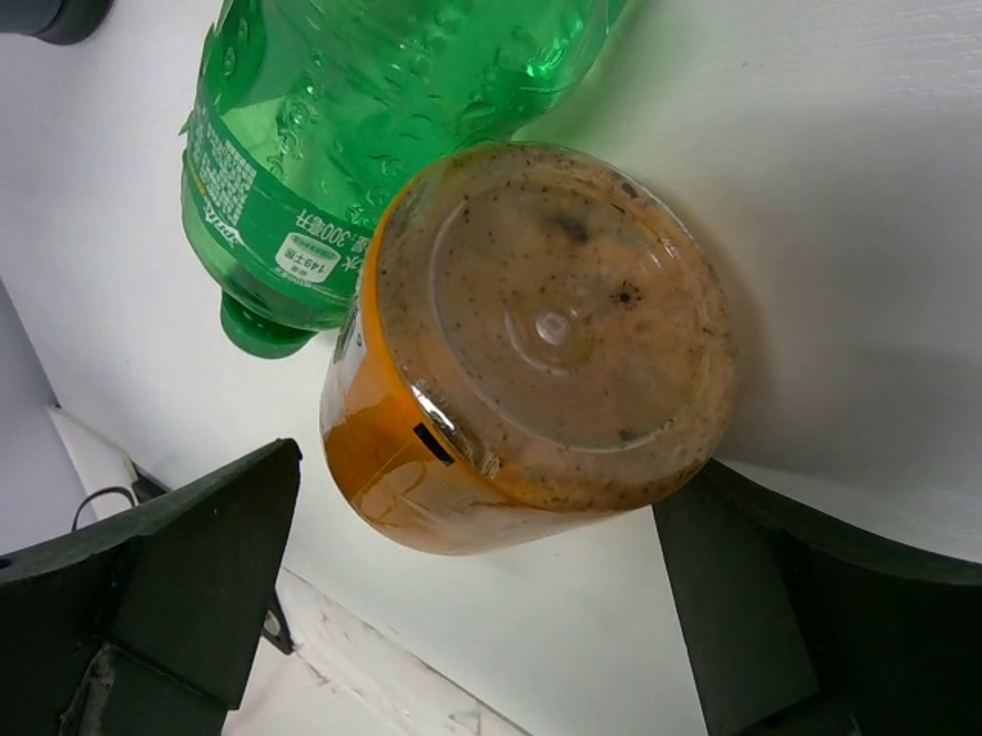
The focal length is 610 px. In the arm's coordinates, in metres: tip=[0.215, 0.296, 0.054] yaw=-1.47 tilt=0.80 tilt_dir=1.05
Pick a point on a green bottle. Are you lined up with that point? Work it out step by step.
Green bottle: pixel (369, 123)
Where the gripper would land if it went straight down: (472, 450)
Gap right in the picture ≈ 0.002 m
Gap up in the picture ≈ 0.076 m
Picture right, in the arm's axes = (cos(yaw), sin(yaw)) = (cos(-1.47), sin(-1.47)) = (0.101, -0.995)
Picture up, in the arm's axes = (-sin(yaw), cos(yaw)) = (0.995, 0.101)
Move = gap right × picture right + gap up × picture up = 0.002 × (0.101, -0.995) + 0.076 × (0.995, 0.101) = (0.076, 0.006) m
Goal = tip + move = (0.215, 0.296) + (0.076, 0.006) = (0.291, 0.302) m
Distance to move = √(0.076² + 0.006²) = 0.076 m
Lined up (within 0.02 m)? 0.076 ≥ 0.02, so no
